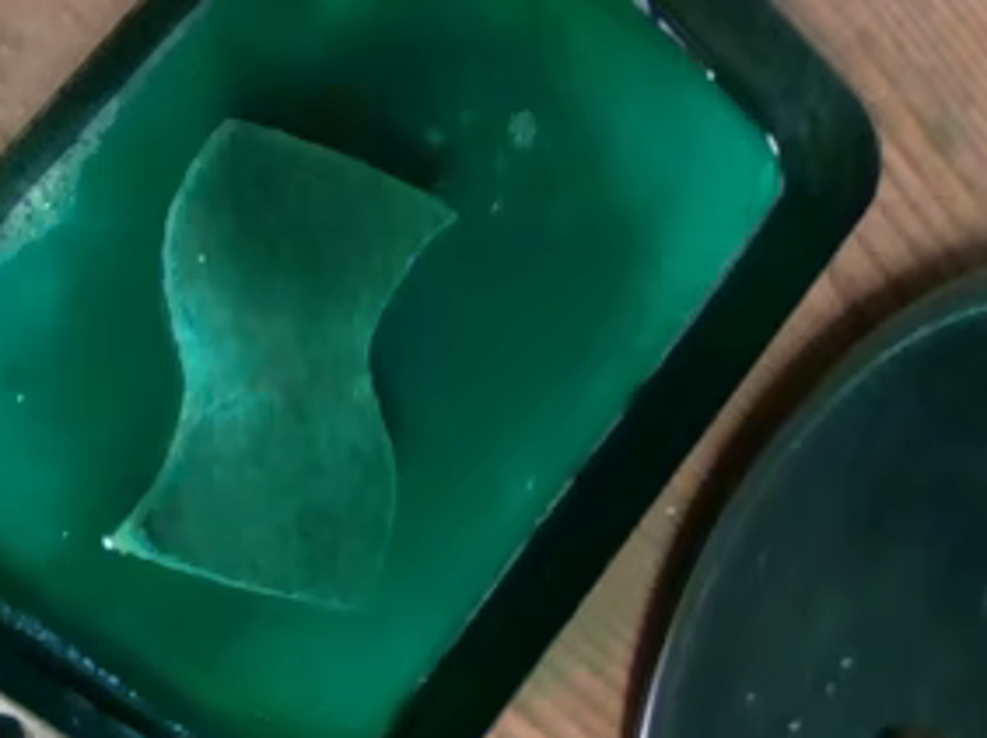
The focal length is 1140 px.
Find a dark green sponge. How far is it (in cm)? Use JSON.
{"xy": [302, 232], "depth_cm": 29.5}
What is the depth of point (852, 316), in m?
0.38
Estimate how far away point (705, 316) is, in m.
0.36
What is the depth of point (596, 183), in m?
0.35
